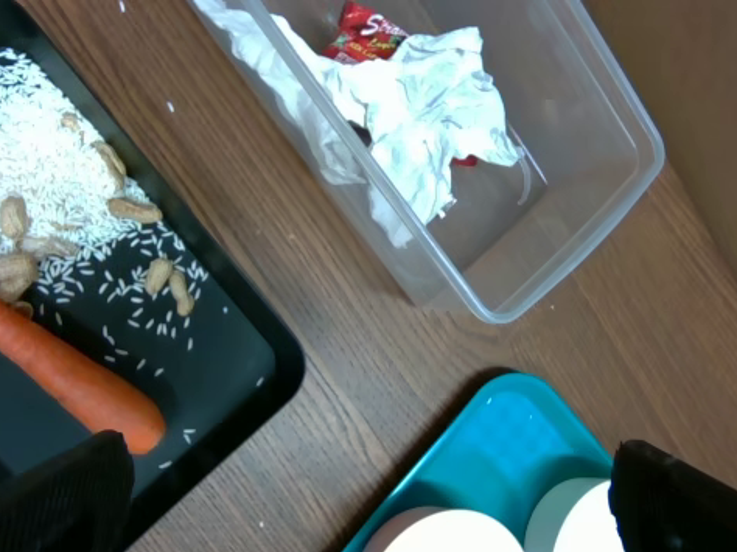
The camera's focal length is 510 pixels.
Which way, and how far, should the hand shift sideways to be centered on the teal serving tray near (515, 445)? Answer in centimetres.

right 10.9

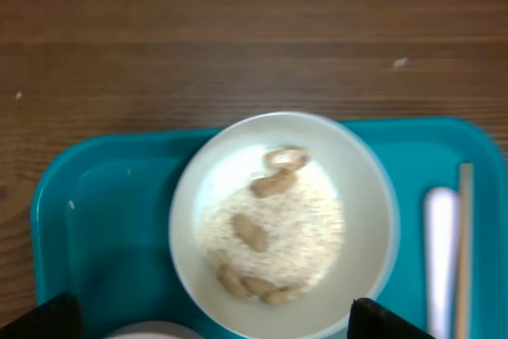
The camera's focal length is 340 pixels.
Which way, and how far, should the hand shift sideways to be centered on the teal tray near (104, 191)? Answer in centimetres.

left 7.0

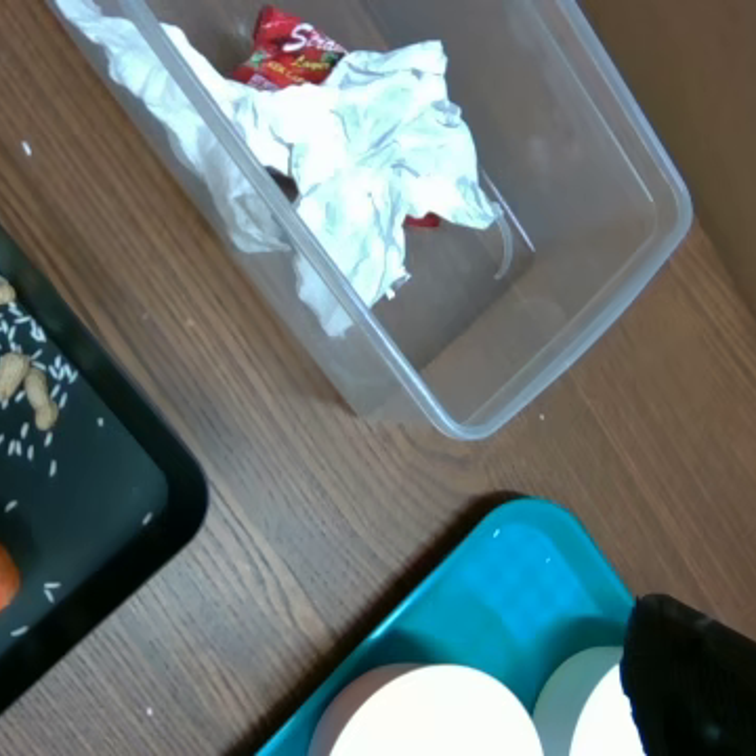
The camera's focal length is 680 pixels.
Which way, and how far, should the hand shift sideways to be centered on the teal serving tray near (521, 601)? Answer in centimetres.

right 12.7

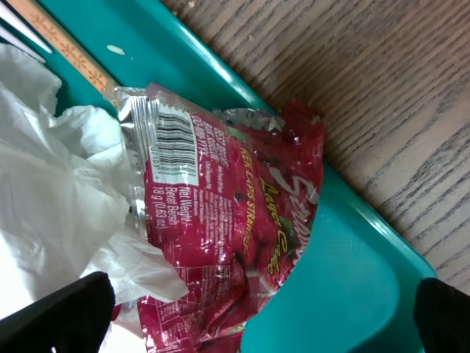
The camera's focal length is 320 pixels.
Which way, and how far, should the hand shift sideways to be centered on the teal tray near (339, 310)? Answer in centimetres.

right 3.7

